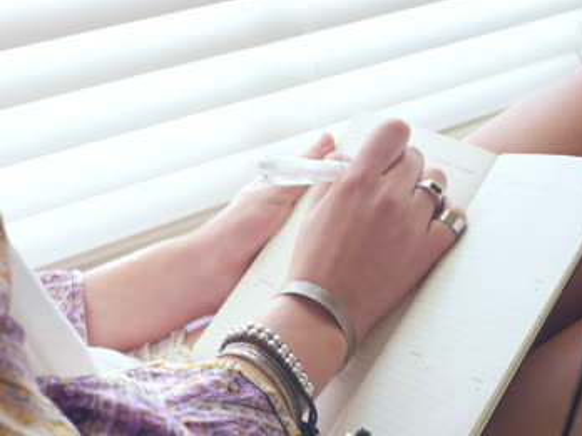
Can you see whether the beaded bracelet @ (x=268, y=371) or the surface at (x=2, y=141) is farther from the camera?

surface at (x=2, y=141)

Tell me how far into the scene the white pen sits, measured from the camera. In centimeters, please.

79.5

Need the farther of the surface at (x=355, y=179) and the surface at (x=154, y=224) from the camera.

surface at (x=154, y=224)

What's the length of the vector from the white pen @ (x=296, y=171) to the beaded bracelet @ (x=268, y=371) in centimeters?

16.5

